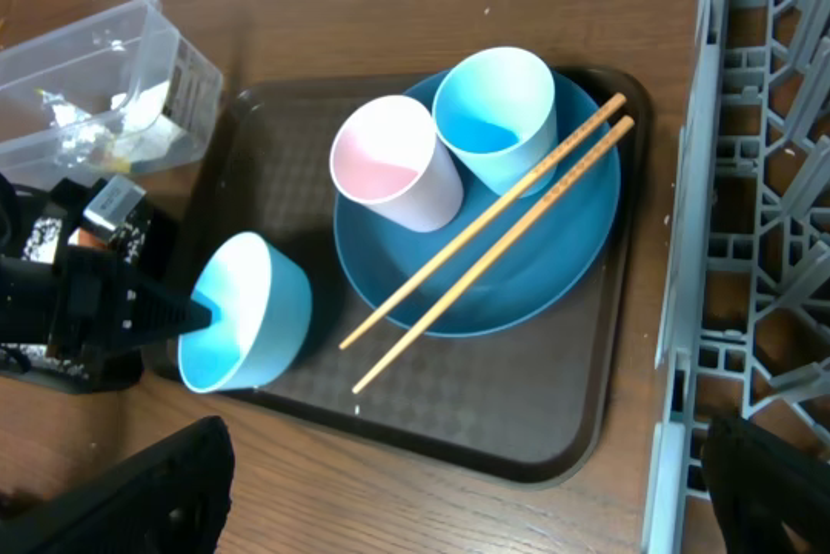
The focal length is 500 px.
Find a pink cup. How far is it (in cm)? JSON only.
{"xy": [394, 174], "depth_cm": 37.1}
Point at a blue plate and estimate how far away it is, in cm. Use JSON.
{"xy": [385, 251], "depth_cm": 38.2}
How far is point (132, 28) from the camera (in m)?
0.49
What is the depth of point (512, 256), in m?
0.36
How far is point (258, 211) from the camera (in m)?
0.46
